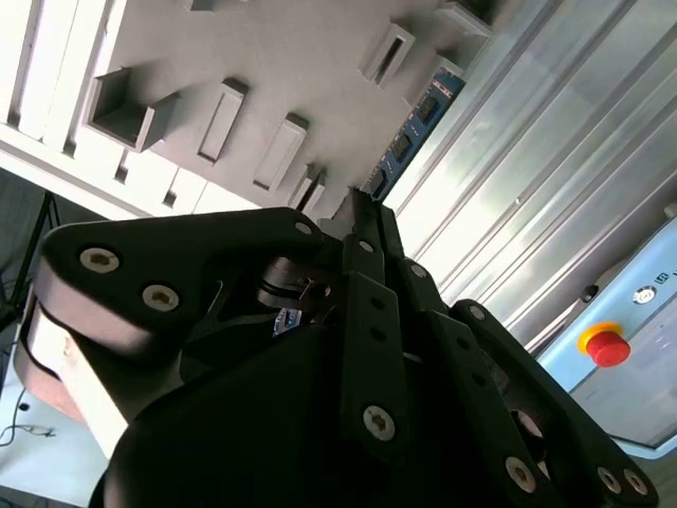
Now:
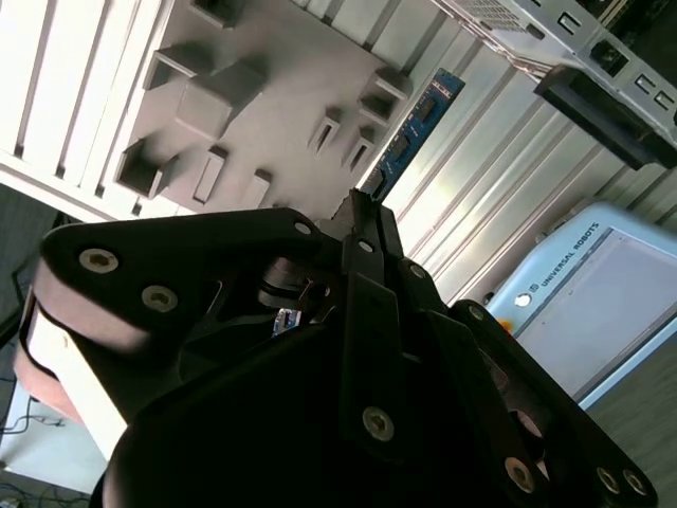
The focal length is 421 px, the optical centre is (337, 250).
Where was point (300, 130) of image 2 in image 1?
[352, 54]
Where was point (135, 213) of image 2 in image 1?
[120, 178]
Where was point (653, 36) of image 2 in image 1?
out of view
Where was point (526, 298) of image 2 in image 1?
[648, 293]
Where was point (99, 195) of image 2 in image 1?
[70, 153]
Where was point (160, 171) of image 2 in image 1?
[151, 109]
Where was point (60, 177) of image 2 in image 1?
[15, 127]
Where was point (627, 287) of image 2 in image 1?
out of view
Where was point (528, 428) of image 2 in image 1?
on the gripper
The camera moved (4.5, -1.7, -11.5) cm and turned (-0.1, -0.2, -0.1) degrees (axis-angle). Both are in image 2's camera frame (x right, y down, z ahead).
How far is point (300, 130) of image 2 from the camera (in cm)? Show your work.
Match in image 1: (352, 54)
Lens distortion: small
With the camera's turn undone = (352, 54) rotated by (0.1, 0.2, 0.1) degrees = (354, 53)
Parallax in y = 53 - 130 = -77 px
Pixels from centre = 53 - 250 = -197 px
Depth = (focal length * move down - pixels from centre * move ahead) / parallax = (421 * (-1.7) - (-197) * (-11.5)) / (-77) = (-715.7 - 2265.5) / (-77) = -2981.2 / (-77) = 38.7 cm
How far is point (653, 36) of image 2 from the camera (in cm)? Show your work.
Match in image 1: out of view, so can't triangulate
Estimated depth ~ 32.5 cm
